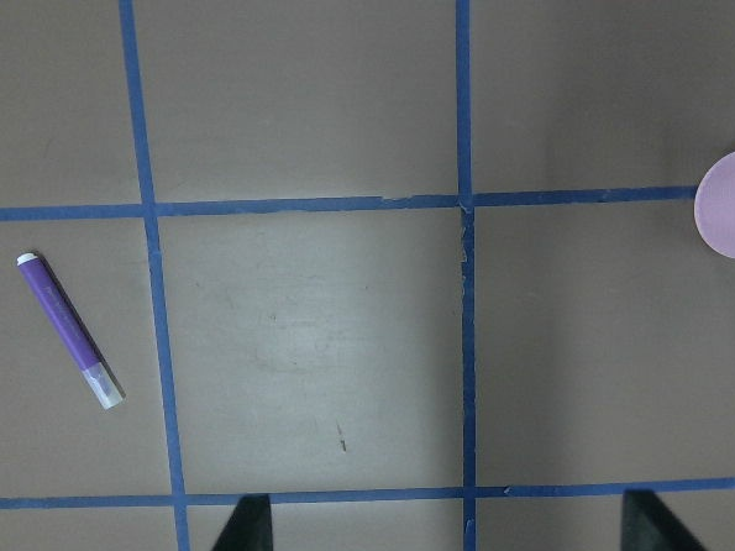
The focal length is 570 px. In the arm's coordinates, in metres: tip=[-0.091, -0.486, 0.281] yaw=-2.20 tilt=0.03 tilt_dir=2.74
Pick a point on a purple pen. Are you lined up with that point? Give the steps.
Purple pen: pixel (33, 271)
Spot straight below the gripper: (415, 320)
Offset right in the picture: about -0.288 m
Offset up in the picture: about 0.047 m
Picture right, in the arm's axes = (cos(yaw), sin(yaw)) = (cos(-2.20), sin(-2.20)) = (-0.589, -0.808)
Picture up, in the arm's axes = (-sin(yaw), cos(yaw)) = (0.808, -0.589)
Move = offset right * picture right + offset up * picture up = -0.288 * (-0.589, -0.808) + 0.047 * (0.808, -0.589) = (0.208, 0.205) m
Goal = tip + move = (-0.091, -0.486) + (0.208, 0.205) = (0.117, -0.281) m
Distance to move = sqrt(0.208^2 + 0.205^2) = 0.292 m
Lined up (within 0.02 m)? 0.292 >= 0.02, so no
